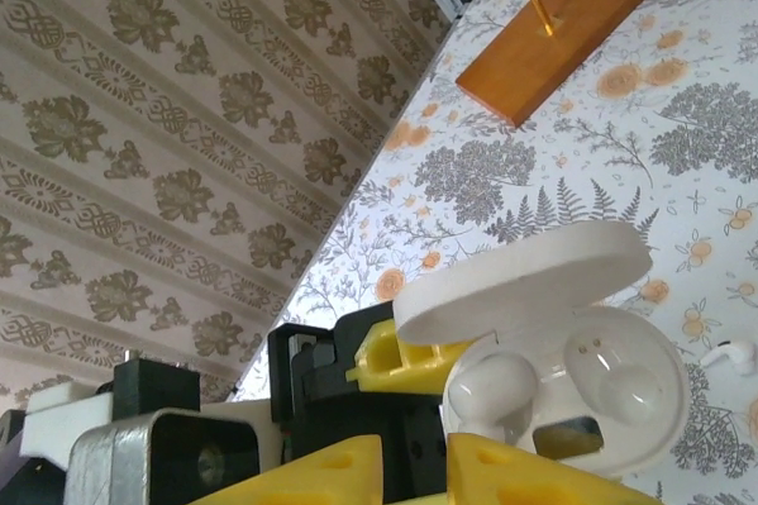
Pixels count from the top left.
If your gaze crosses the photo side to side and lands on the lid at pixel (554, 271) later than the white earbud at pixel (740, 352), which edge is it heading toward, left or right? left
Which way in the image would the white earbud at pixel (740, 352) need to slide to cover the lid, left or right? left
